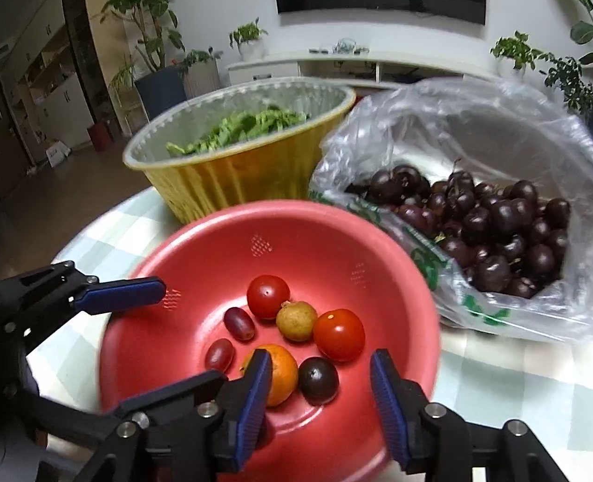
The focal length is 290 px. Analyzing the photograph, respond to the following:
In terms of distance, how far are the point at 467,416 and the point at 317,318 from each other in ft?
0.386

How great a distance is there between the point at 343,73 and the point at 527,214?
1.885 metres

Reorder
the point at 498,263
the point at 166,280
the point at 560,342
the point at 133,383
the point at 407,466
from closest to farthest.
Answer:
the point at 407,466, the point at 560,342, the point at 133,383, the point at 498,263, the point at 166,280

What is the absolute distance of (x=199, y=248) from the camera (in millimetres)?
200

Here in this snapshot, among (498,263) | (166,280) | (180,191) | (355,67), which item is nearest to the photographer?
(498,263)

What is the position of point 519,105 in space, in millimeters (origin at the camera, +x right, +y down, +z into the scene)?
(149, -104, 137)

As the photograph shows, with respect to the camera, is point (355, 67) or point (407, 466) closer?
point (407, 466)

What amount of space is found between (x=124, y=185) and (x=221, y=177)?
1.718m

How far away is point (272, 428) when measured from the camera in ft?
0.465

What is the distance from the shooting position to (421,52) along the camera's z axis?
4.712 feet

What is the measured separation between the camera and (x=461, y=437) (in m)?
0.051

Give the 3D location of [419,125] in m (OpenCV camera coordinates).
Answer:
(0.101, -0.103, 0.215)

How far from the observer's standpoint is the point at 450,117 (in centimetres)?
19.6

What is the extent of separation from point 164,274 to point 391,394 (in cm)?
16.7

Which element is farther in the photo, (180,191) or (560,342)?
(180,191)

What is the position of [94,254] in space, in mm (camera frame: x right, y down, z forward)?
(-257, 6, 298)

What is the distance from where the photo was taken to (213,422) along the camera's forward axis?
66 mm

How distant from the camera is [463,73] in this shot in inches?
46.36

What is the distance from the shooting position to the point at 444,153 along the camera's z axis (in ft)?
0.771

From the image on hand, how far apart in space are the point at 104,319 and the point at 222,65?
2.173m

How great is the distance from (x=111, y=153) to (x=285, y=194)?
8.780ft

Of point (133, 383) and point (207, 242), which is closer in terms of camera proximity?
point (133, 383)

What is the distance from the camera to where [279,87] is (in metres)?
0.353
